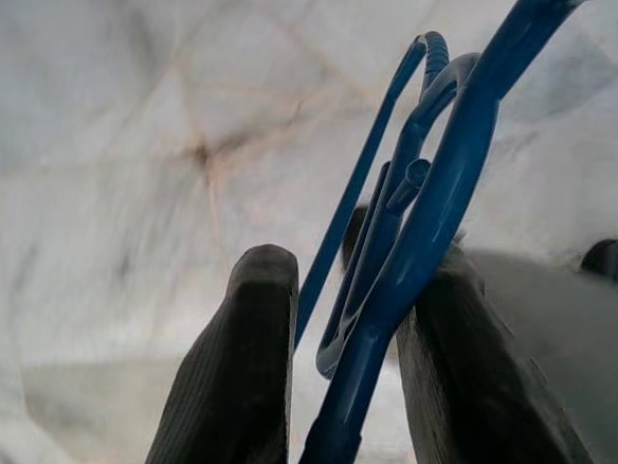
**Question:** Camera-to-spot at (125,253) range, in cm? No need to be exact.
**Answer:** 66 cm

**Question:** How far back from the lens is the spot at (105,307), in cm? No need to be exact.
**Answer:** 68 cm

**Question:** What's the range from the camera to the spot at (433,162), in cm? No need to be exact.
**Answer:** 7 cm

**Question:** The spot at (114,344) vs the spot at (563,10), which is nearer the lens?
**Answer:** The spot at (563,10)

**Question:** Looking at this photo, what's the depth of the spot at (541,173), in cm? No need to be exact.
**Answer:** 58 cm

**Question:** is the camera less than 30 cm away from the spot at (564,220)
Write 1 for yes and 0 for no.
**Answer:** 0

